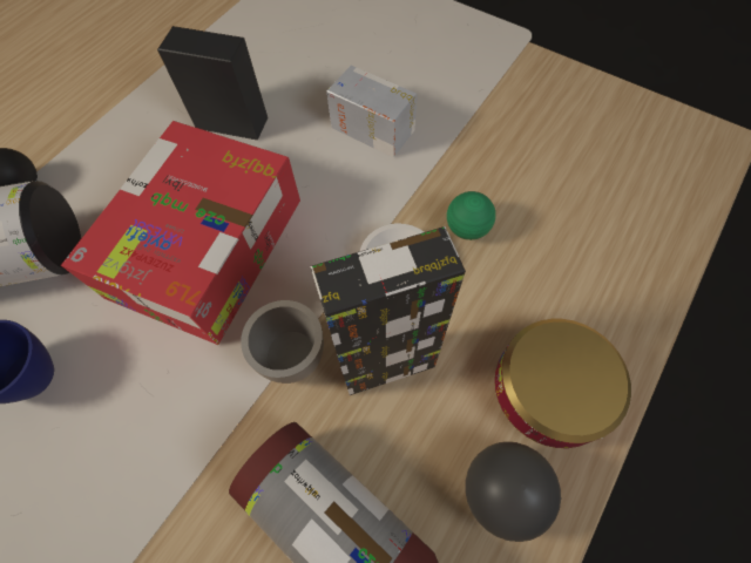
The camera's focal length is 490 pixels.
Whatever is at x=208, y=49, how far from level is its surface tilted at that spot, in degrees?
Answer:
approximately 0 deg
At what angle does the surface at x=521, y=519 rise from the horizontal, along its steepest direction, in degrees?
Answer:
approximately 36 deg
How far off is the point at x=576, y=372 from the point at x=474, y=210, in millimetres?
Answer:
approximately 140 mm
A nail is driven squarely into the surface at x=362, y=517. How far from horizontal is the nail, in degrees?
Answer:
approximately 57 deg
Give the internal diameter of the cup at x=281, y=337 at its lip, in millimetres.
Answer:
approximately 46 mm
